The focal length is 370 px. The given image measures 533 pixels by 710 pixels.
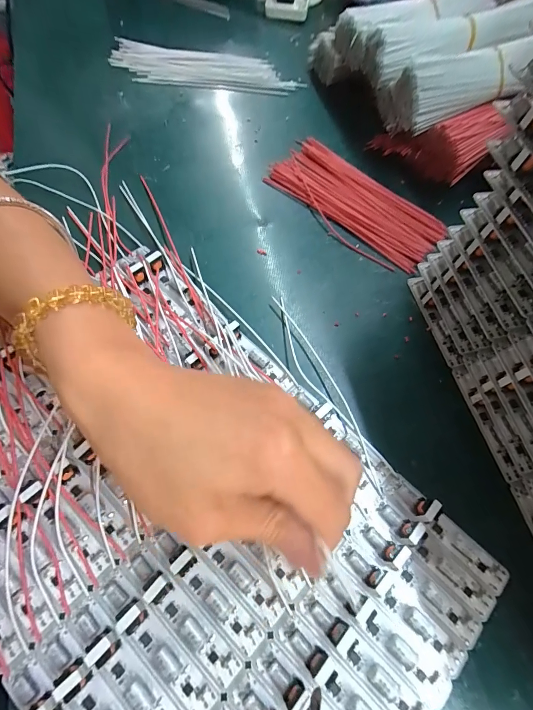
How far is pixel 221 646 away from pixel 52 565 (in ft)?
0.294

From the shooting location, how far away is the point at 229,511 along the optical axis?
13.4 centimetres

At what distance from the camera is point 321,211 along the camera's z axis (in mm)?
296

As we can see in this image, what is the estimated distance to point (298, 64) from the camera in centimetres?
35.4

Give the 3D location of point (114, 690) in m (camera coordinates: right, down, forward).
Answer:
(-0.066, 0.147, 0.162)

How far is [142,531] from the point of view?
0.190m

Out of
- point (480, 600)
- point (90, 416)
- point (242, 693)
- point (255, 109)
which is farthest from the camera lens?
point (255, 109)

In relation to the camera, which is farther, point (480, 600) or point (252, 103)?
point (252, 103)

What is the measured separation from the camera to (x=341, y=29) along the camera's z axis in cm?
30.5

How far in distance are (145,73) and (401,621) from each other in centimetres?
48.0

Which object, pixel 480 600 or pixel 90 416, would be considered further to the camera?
pixel 480 600

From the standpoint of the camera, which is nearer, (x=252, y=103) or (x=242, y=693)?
(x=242, y=693)

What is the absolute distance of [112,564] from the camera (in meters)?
0.182

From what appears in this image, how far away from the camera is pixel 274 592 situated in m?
0.182

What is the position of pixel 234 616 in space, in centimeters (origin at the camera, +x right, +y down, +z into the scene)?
(-1.5, 12.5, 17.7)

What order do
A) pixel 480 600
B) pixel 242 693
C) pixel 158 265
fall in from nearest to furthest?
1. pixel 242 693
2. pixel 480 600
3. pixel 158 265

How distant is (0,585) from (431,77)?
1.315 feet

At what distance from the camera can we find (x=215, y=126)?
0.327m

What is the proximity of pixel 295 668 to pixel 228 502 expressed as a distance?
102 mm

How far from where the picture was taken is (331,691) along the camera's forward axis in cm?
16.8

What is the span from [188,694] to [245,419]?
0.432 ft

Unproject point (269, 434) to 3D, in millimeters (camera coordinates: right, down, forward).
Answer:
(1, 29, 132)
